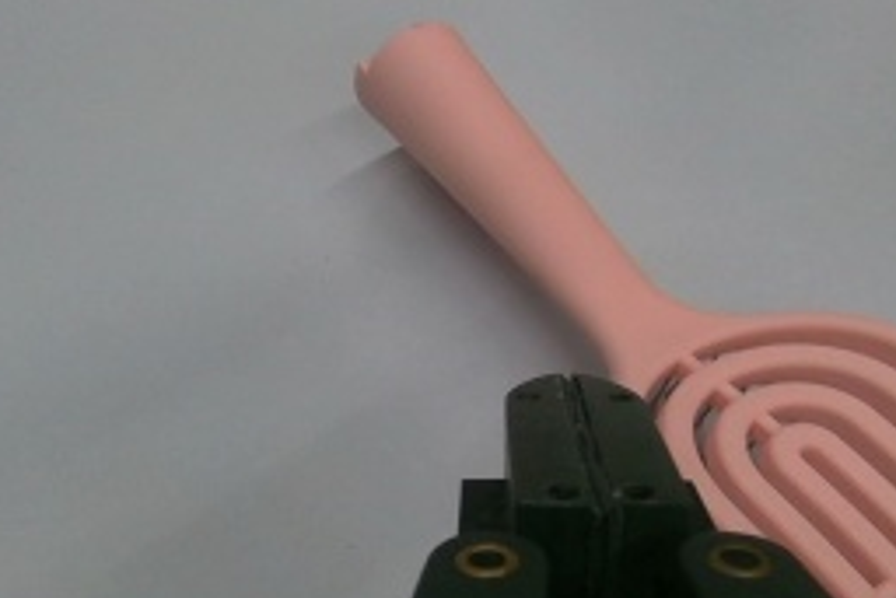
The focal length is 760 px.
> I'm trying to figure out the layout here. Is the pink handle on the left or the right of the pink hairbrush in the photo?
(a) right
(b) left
b
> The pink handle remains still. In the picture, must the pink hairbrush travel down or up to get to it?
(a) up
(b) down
a
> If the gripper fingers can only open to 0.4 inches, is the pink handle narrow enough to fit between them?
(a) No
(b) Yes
a
